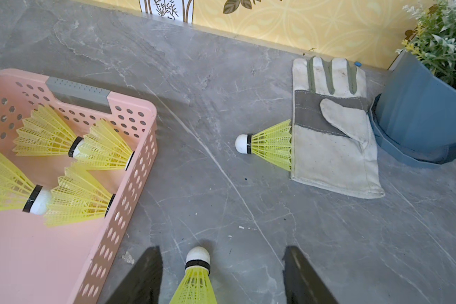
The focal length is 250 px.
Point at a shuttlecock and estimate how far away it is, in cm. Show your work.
Location: (269, 143)
Opposite edges: (235, 146), (291, 145)
Size in the image = √((291 − 235)² + (146 − 145)²) = 56 px
True size ≈ 7.7 cm
Depth = focal length × true size ÷ size in the image = 250 × 7.7 ÷ 56 = 34.4 cm
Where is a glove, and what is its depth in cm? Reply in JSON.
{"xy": [335, 165], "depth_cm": 36.3}
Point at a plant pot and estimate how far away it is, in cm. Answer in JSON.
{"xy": [428, 116], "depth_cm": 32.4}
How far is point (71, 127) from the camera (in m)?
0.360
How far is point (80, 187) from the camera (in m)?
0.273
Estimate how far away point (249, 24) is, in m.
0.529
